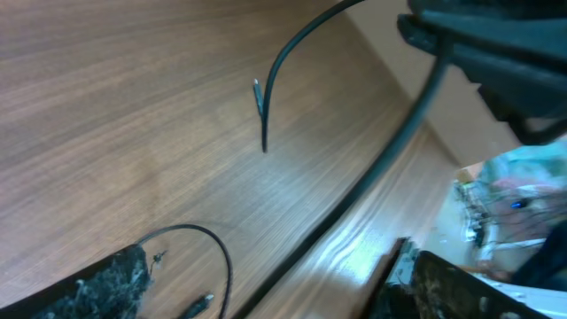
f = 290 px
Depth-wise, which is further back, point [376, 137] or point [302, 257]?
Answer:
point [376, 137]
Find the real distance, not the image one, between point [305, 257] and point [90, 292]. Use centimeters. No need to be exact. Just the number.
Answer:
45
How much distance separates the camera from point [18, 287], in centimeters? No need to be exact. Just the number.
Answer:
31
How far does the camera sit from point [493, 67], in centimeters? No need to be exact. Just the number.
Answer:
12
